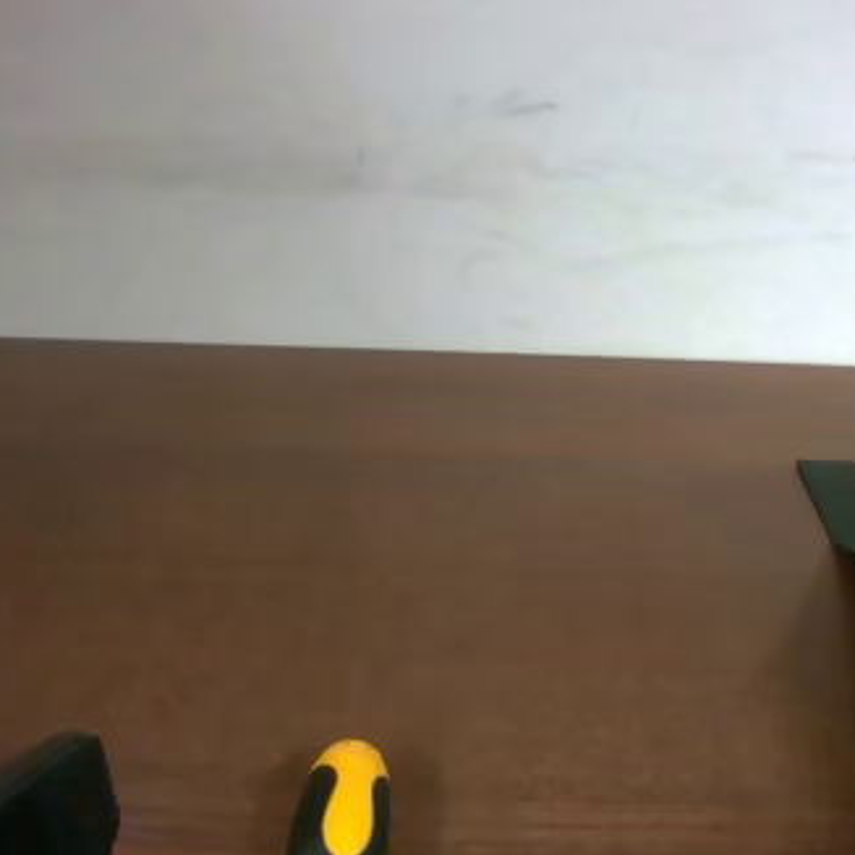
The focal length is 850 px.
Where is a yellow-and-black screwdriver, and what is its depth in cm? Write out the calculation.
Pixel: (341, 824)
Endpoints: (291, 836), (384, 849)
Apparent size = √((384 - 291)² + (849 - 836)²) = 94 px
Actual size ≈ 2.7 cm
Distance = focal length × actual size / apparent size = 850 × 2.7 / 94 = 24.4 cm
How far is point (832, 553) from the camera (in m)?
0.423
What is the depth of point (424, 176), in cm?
56.9
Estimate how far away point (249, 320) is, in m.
0.623
